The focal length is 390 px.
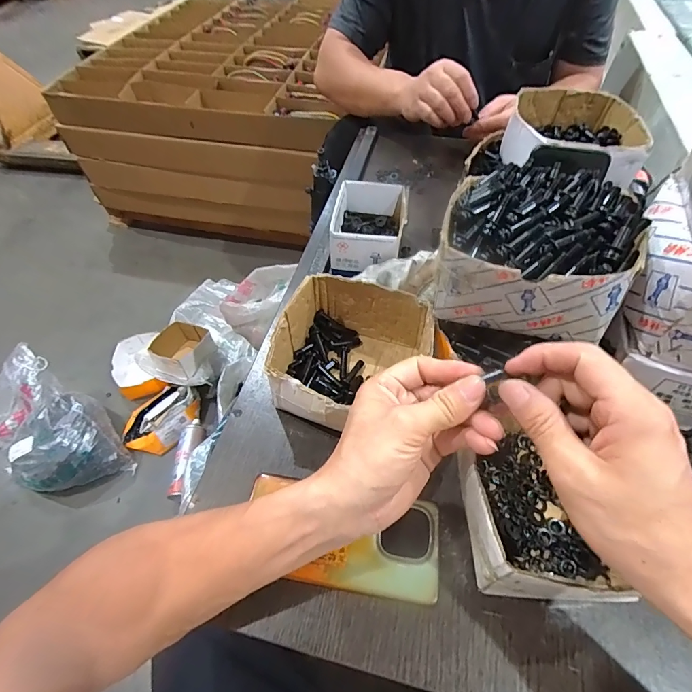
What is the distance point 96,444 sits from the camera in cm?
94.5

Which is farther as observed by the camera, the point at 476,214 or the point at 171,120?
the point at 171,120

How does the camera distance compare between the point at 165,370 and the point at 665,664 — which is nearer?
the point at 665,664

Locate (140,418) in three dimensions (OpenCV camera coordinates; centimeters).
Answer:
(-55.8, 19.7, 105.9)

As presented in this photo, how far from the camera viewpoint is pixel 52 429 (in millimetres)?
909

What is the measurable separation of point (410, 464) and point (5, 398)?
1.164 m

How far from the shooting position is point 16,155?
1.850 metres

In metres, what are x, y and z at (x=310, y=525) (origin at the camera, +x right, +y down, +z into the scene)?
(-0.023, 0.115, 0.249)

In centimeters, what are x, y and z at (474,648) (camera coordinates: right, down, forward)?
(9.3, 21.9, 28.3)

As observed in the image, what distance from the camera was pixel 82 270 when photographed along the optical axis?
56.64 inches

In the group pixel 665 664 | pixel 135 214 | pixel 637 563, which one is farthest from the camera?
pixel 135 214

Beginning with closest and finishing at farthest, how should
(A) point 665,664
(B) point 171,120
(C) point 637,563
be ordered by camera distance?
(C) point 637,563 < (A) point 665,664 < (B) point 171,120

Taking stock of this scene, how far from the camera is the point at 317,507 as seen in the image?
0.248 meters

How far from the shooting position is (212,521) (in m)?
0.268

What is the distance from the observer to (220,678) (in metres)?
0.431

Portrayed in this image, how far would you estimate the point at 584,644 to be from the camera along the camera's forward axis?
0.283m

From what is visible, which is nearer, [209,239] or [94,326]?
[94,326]

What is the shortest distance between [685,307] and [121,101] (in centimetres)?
145.2

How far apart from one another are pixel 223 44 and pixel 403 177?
3.944ft

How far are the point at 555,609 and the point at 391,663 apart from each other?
130 millimetres

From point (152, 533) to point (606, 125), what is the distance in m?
0.687

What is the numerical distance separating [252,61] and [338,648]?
1.609 m

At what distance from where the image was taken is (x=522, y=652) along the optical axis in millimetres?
281
